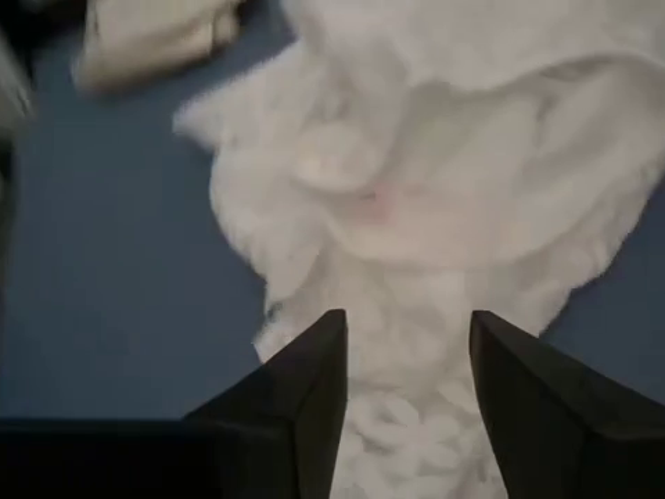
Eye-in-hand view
**Question:** Suppose someone pokes the white cloth located at (449, 140) so it slides right in the picture; does it go away from the centre or toward the centre of the frame? Return JSON.
**Answer:** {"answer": "away from the centre"}

**Question:** To retreat from the blue cloth located at (132, 309), should a gripper at the image's centre head right or left in the picture? Return JSON.
**Answer:** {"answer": "right"}

